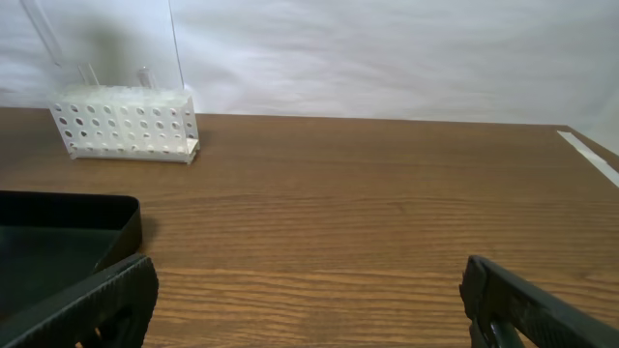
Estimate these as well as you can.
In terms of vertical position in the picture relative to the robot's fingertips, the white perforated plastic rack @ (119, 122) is further up.
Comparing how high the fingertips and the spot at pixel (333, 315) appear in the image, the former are higher.
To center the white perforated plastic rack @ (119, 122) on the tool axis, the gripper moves 26.4 cm to the left and 6.4 cm down.
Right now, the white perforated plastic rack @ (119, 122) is 43.1 cm from the gripper tips.
